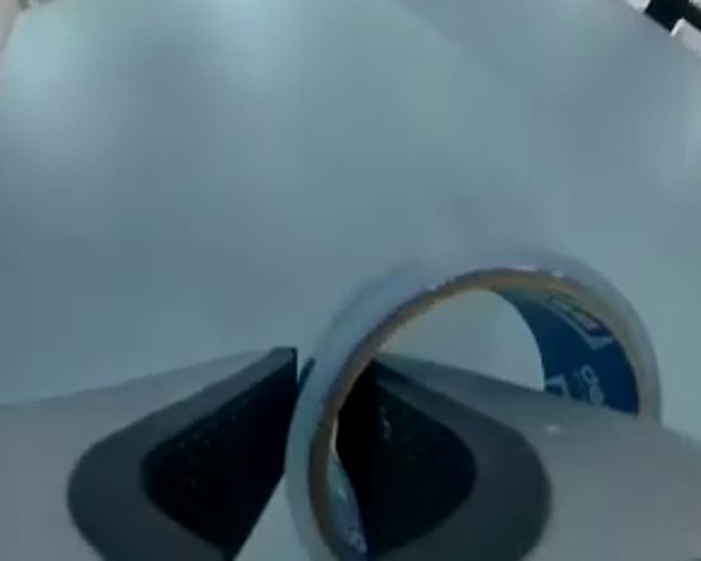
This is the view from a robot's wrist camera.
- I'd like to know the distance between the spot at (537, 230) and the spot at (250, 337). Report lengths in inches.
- Close to 7 inches.
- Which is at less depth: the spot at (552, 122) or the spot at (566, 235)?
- That's the spot at (566, 235).
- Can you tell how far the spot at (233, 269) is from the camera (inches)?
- Maybe 7 inches.
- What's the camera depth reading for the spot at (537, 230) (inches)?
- That's 8 inches.
